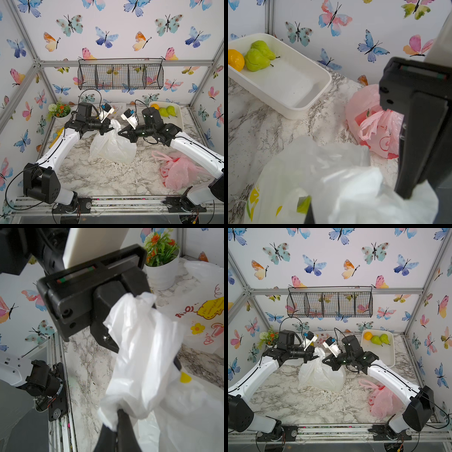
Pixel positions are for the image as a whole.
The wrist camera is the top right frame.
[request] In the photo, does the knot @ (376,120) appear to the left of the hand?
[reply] No.
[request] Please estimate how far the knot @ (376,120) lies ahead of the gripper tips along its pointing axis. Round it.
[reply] Along the gripper's pointing direction, the knot @ (376,120) lies ahead of the fingertips by 29 cm.
